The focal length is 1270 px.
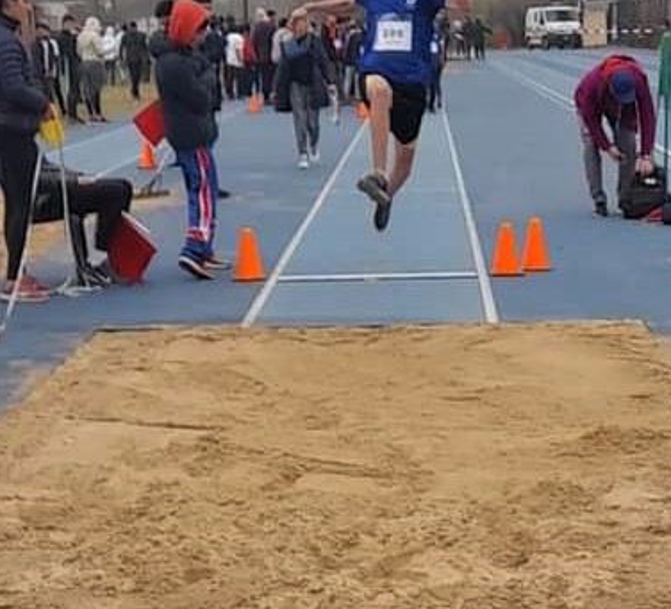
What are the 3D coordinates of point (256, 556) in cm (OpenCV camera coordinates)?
(-26, 84, 432)

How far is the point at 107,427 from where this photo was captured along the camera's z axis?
5.78 metres

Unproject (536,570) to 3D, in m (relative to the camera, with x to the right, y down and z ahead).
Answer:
(0.64, 0.85, 4.14)

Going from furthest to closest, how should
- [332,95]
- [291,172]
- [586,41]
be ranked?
[586,41], [332,95], [291,172]

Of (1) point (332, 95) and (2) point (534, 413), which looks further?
(1) point (332, 95)

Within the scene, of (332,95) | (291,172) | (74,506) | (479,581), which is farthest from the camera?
(332,95)

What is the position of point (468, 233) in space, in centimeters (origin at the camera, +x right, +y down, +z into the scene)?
(116, -63, 1108)

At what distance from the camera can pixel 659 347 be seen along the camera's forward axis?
6.99 meters

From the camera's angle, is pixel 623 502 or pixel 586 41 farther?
pixel 586 41

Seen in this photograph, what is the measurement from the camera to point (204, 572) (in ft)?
13.8

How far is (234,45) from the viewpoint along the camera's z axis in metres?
28.9

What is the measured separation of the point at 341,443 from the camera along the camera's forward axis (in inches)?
216

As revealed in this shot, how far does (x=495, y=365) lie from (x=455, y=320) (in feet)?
3.76

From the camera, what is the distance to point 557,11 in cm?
6861

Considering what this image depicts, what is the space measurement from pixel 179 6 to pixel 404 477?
16.9 feet

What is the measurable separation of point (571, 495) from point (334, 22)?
21.7 metres

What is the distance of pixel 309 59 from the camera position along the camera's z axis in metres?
14.9

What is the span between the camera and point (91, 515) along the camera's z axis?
15.6ft

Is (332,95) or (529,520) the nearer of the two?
(529,520)

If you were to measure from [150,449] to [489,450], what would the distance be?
1.43 m

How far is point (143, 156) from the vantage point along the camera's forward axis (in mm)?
17160

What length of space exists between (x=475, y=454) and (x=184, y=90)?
15.7 feet

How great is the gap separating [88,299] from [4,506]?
4.04 meters
